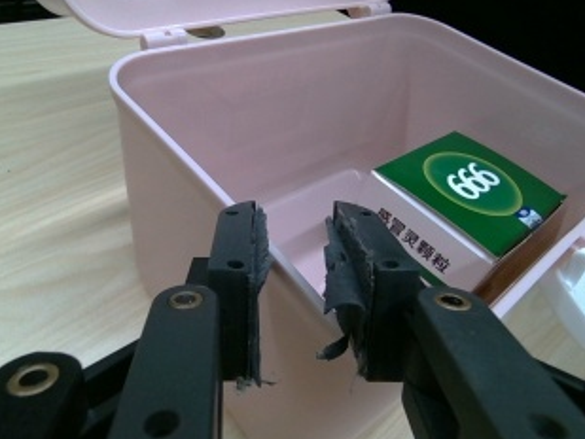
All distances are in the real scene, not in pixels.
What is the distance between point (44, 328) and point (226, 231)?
173 mm

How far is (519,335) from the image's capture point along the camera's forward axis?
0.27 metres

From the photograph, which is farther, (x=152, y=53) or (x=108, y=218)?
(x=108, y=218)

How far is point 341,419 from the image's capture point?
0.365 feet

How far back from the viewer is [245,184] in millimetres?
271

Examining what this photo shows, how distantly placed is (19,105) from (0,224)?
139 millimetres

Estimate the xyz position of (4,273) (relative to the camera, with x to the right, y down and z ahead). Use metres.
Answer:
(-0.164, 0.031, 0.221)

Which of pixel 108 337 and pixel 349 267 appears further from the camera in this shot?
pixel 108 337

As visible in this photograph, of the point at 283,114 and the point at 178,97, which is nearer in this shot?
the point at 178,97

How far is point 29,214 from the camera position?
0.25m

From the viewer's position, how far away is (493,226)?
210mm

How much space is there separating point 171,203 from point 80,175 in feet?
0.59

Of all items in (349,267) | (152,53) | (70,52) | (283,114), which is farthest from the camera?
(70,52)

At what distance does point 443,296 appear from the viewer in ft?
0.24

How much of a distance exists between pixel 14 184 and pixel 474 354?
11.91 inches

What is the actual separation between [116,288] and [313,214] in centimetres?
14.4

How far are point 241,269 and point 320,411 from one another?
0.189 ft

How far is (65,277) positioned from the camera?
22.8 centimetres

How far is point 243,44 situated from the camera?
7.92 inches

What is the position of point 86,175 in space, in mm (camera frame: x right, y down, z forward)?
(-150, -32, 287)

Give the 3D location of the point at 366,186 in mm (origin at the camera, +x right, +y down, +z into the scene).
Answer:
(41, -19, 236)

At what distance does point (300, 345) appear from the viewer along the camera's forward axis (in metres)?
0.10

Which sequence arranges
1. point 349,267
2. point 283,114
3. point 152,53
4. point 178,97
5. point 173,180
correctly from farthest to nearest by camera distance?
point 283,114
point 178,97
point 152,53
point 173,180
point 349,267
